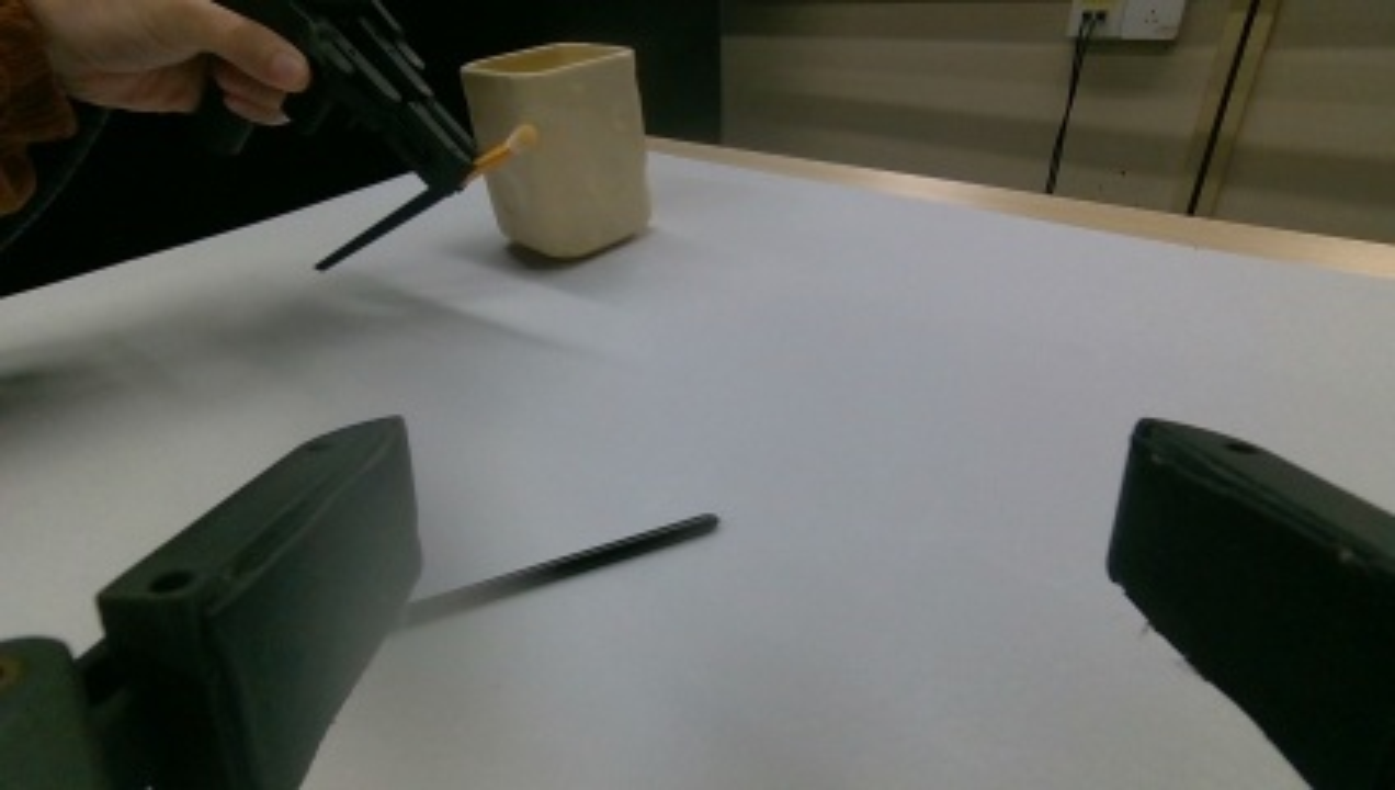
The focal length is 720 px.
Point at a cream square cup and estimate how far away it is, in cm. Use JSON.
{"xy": [567, 189], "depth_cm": 41.3}
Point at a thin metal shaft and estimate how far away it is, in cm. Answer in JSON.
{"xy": [472, 597], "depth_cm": 22.7}
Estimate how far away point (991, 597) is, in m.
0.208
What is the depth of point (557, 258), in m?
0.445
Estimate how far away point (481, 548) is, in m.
0.245
